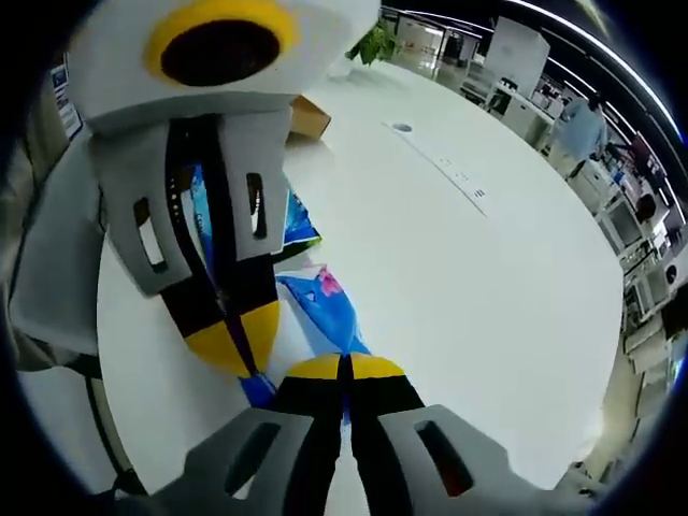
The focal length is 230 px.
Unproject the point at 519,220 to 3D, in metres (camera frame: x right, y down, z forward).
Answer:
(0.298, -0.057, 0.300)

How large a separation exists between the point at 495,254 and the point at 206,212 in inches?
13.81

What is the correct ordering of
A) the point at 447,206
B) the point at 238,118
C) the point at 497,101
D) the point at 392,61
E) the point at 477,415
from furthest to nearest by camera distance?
the point at 392,61
the point at 497,101
the point at 447,206
the point at 477,415
the point at 238,118

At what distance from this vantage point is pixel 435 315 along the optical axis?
0.21m

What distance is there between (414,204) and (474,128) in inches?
17.57

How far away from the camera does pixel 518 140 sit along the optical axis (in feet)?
1.77

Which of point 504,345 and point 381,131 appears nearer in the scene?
point 504,345

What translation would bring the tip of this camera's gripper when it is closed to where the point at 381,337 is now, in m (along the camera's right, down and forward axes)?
(0.021, 0.019, 0.065)

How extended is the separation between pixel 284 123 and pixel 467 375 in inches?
9.55

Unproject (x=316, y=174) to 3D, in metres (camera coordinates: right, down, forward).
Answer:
(-0.040, -0.110, 0.299)

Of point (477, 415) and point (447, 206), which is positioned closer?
point (477, 415)

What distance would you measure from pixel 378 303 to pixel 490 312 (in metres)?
0.13

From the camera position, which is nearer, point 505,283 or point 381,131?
point 505,283

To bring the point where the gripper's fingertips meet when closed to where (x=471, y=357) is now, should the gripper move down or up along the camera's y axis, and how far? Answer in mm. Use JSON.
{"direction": "down", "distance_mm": 48}

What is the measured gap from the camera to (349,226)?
254mm

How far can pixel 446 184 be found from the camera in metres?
0.32

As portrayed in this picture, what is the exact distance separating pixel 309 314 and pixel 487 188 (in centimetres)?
36.6

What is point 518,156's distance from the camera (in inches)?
17.84

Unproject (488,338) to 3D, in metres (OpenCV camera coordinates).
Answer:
(0.153, 0.090, 0.195)

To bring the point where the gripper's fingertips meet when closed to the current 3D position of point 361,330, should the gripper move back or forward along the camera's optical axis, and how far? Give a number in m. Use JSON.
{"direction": "forward", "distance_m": 0.067}

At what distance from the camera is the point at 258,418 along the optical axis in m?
0.05

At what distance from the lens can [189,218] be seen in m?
0.24

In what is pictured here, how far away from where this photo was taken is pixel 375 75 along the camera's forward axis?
26.51 inches

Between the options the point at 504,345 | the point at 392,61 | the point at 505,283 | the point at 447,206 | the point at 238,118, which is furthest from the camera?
the point at 392,61

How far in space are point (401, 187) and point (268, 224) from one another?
0.830 feet

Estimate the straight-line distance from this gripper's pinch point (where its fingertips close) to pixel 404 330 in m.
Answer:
0.08

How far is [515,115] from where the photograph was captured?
1768mm
